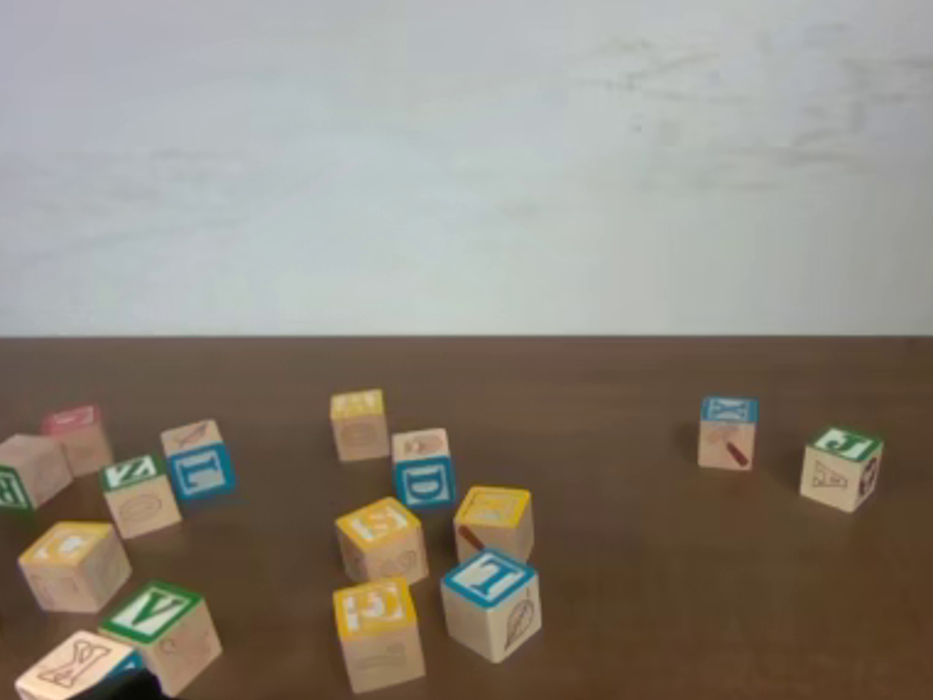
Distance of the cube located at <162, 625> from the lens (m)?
0.315 m.
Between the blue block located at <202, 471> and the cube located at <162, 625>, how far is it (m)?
0.146 m.
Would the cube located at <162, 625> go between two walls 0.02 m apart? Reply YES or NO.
NO.
